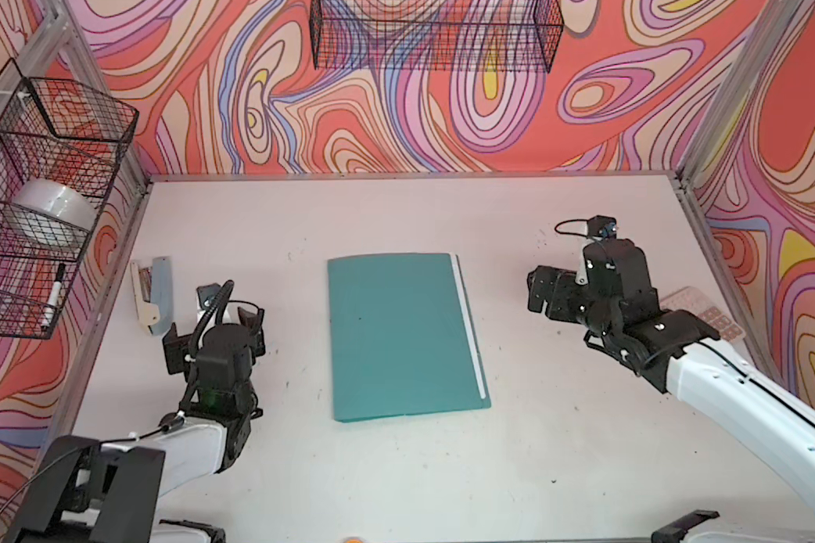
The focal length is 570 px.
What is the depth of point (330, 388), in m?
0.920
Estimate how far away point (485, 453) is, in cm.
86.9
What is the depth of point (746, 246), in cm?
108.7
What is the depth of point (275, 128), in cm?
118.8
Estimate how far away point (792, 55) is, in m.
0.977
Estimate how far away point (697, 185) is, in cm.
127.6
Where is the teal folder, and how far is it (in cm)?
(406, 339), 97.9 cm
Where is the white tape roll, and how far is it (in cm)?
(66, 203), 77.2 cm
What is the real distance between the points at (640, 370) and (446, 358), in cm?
39.7
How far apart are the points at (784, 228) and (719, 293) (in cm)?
15.6
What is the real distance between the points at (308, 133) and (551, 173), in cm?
54.4
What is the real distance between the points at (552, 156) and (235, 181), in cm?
70.7
